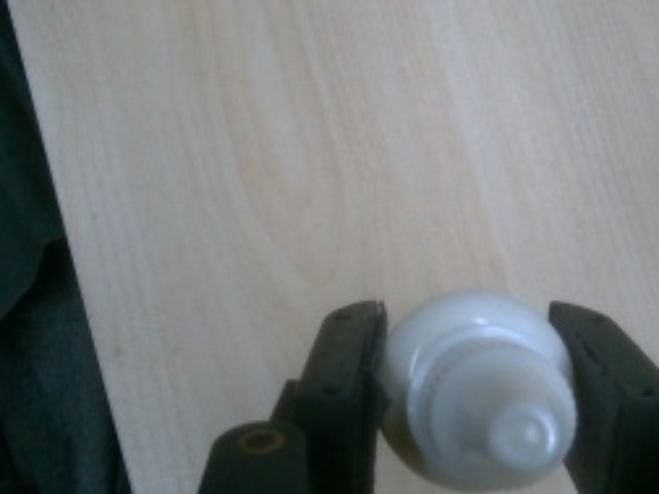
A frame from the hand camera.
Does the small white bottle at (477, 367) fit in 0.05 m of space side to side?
yes
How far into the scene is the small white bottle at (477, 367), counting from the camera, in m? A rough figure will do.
Around 0.08 m.
